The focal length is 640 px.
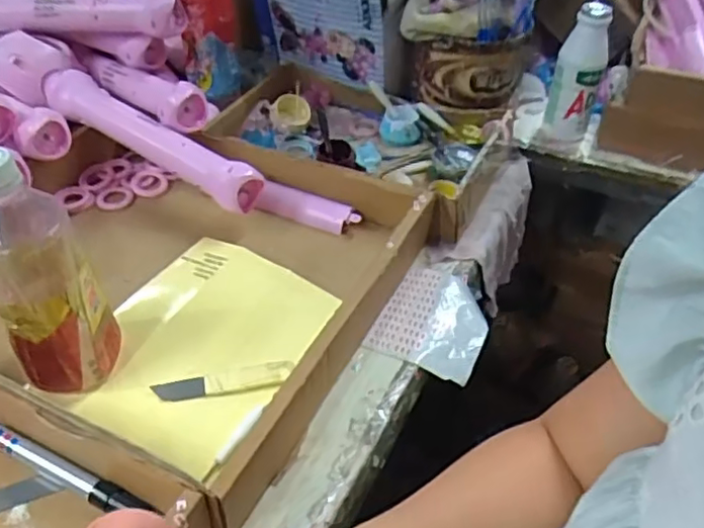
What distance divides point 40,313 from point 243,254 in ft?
0.643

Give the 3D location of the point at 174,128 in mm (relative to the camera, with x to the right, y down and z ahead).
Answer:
(-176, -133, 627)

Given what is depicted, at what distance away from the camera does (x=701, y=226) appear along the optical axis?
0.243 metres

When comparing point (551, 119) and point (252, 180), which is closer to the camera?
point (252, 180)

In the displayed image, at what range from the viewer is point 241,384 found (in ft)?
1.555

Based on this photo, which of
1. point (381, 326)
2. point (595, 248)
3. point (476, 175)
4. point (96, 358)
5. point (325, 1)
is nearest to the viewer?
point (96, 358)

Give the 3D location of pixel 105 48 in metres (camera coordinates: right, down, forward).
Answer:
(-0.272, -0.237, 0.699)

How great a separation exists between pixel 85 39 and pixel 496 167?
460mm

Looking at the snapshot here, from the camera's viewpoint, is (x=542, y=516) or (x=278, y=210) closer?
(x=542, y=516)

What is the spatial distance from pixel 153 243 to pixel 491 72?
0.407 m

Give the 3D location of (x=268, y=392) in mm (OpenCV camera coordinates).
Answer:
(-63, 96, 471)

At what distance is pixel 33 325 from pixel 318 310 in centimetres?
21.1

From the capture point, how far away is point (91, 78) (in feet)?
2.178

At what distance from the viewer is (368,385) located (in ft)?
1.607

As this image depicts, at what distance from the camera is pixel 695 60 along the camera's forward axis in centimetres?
71.0

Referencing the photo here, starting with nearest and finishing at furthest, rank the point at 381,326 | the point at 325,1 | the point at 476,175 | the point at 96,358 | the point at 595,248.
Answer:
the point at 96,358
the point at 381,326
the point at 476,175
the point at 325,1
the point at 595,248

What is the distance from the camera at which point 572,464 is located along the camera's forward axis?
0.354 meters

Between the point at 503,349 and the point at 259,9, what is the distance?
0.605 m

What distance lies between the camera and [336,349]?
1.526 feet

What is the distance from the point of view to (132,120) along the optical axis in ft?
2.070

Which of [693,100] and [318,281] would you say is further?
[693,100]

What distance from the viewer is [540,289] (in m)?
1.002

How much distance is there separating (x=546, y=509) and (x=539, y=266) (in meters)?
0.726
